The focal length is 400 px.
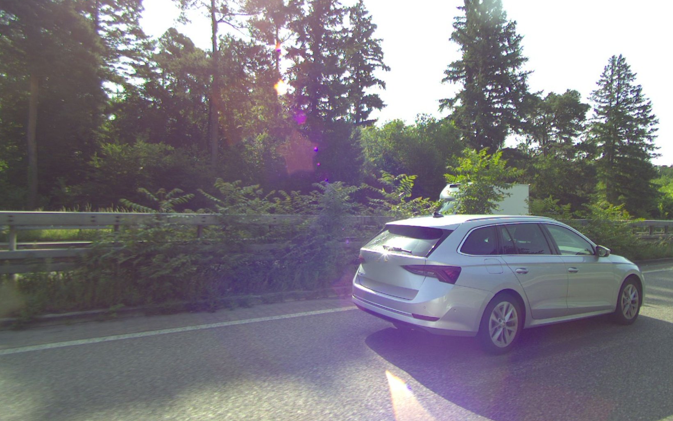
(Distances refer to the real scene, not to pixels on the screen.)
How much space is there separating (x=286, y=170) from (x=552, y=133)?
49.5 meters

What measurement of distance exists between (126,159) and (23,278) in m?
26.3

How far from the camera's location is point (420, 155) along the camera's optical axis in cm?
3912

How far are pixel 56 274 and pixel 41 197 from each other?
26.8 metres

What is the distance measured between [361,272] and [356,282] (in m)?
0.09

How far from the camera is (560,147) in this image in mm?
54115

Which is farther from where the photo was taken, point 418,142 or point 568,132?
point 568,132

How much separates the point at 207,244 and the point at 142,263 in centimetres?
99

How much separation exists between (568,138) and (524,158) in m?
18.0

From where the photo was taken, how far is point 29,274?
5.52 metres

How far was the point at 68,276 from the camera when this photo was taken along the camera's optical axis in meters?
5.67

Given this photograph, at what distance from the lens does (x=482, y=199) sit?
34.7ft

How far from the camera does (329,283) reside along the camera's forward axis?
10.8 ft

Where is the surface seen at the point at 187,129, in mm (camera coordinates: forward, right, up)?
(47015, -17341, 9071)

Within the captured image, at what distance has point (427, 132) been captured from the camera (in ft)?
132

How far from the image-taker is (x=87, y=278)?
575 cm

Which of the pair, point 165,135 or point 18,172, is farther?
point 165,135

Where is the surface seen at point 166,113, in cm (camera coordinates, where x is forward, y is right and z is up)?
(4633, -1944, 1068)

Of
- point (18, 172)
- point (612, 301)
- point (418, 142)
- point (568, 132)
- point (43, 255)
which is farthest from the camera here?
point (568, 132)

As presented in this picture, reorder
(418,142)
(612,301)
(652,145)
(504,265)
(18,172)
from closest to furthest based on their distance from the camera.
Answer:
(504,265) < (612,301) < (18,172) < (418,142) < (652,145)

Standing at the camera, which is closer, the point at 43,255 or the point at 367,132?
the point at 43,255

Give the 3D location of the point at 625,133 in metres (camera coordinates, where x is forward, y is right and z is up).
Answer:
(67.25, 48.32, 12.26)

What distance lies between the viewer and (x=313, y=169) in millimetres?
37222
